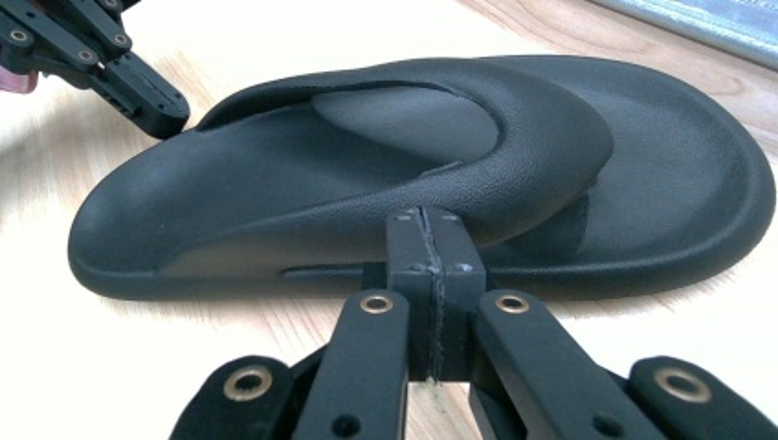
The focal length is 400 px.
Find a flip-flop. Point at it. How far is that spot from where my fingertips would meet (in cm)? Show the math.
Where the fingertips would meet: at (419, 250), depth ≈ 11.2 cm
Flip-flop: at (244, 209), depth ≈ 17.0 cm
Forward = object depth − fingertip depth = 17.0 − 11.2 = 5.8 cm
Right of the fingertips ≈ -7.0 cm
Down from the fingertips ≈ -1.3 cm
Distance = √(forward² + right² + down²) = √(5.8² + (-7.0)² + (-1.3)²) = 9.2 cm
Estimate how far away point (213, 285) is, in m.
0.167
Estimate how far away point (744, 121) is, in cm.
15.5
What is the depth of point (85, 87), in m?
0.187
